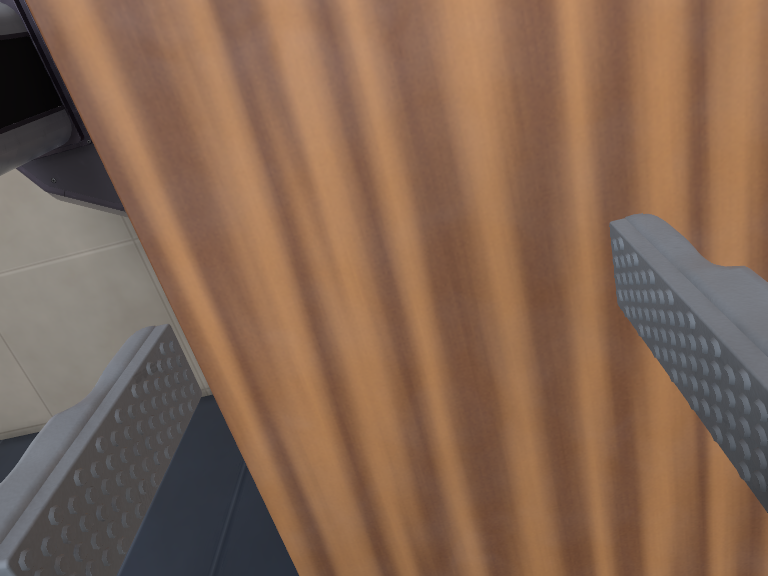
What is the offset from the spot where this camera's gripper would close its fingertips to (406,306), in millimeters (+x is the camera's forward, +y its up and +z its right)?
(180, -4, 10)

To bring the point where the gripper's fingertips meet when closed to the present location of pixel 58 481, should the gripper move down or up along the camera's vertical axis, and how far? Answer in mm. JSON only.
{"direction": "down", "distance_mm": 25}

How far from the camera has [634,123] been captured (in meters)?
0.282

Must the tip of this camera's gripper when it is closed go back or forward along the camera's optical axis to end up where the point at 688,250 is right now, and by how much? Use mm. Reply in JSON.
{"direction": "back", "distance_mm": 32}

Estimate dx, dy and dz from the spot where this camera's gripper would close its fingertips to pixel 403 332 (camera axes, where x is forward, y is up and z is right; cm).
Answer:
(18.8, -1.8, 0.9)

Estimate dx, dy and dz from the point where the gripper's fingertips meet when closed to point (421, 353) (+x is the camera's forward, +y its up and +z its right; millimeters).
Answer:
(194, -30, 19)

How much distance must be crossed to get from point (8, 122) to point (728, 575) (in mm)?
900

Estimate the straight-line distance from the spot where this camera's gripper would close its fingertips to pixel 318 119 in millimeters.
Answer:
164

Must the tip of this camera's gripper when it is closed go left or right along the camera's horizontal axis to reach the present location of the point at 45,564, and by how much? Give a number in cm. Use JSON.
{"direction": "left", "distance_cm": 5.3}

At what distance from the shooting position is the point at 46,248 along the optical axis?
51.48 inches

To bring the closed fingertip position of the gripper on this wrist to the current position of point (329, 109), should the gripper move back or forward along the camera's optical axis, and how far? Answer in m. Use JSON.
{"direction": "forward", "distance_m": 0.134}

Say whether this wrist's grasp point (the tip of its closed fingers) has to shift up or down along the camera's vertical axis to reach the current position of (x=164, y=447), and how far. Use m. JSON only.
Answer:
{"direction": "down", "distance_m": 0.029}

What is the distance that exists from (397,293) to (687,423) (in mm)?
192

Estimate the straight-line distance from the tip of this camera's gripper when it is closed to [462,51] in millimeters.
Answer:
168

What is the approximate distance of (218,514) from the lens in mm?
1104

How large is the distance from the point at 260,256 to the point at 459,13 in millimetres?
149

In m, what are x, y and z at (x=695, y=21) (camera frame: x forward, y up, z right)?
(0.262, 0.115, 0.134)

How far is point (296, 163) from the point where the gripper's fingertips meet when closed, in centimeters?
16.6

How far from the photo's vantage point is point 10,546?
0.290ft

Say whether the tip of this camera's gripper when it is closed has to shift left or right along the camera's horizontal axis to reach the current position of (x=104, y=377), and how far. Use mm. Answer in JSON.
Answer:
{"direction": "left", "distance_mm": 61}
